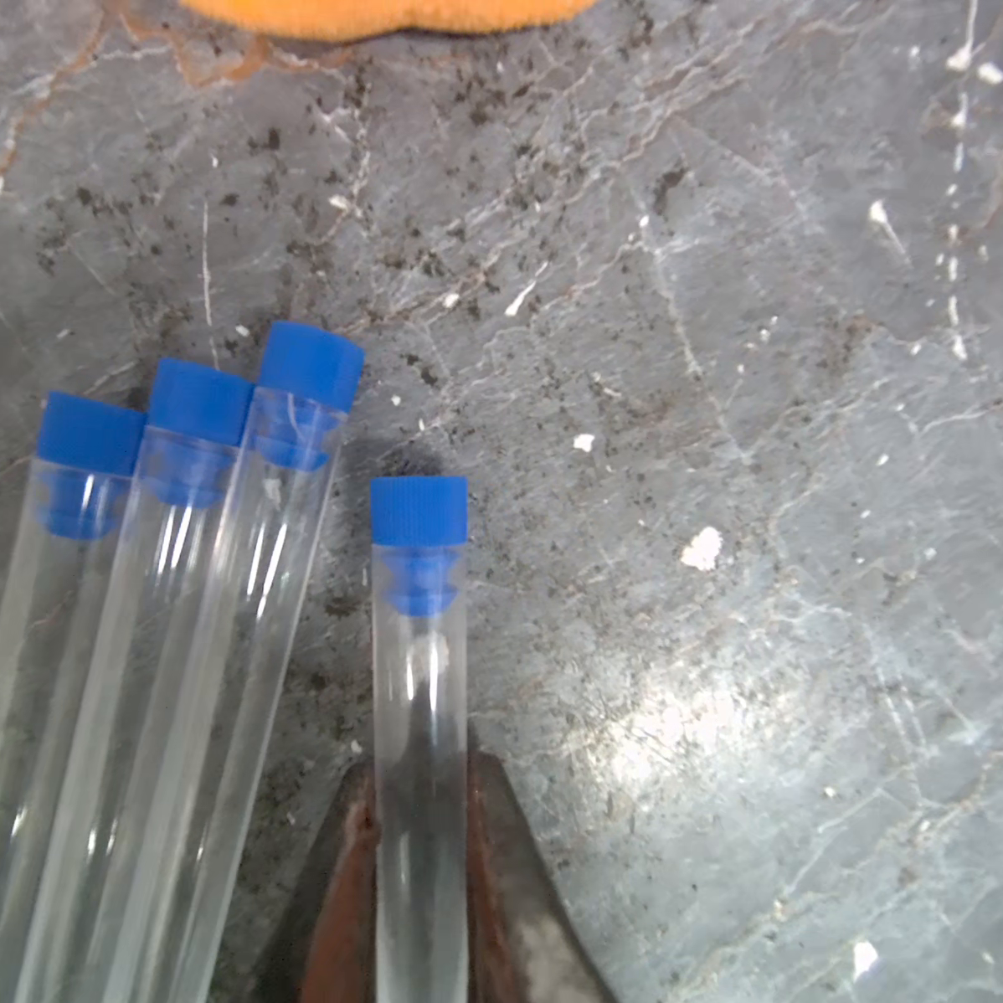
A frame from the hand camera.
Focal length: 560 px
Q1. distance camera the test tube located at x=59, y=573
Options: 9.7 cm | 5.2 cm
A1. 9.7 cm

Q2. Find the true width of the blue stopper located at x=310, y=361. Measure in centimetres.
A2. 1.1 cm.

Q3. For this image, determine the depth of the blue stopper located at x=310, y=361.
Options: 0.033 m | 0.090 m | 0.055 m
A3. 0.090 m

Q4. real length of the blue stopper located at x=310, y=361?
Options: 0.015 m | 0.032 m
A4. 0.015 m

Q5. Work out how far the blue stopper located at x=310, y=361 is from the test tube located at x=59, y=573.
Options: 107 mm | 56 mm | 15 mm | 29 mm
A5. 56 mm

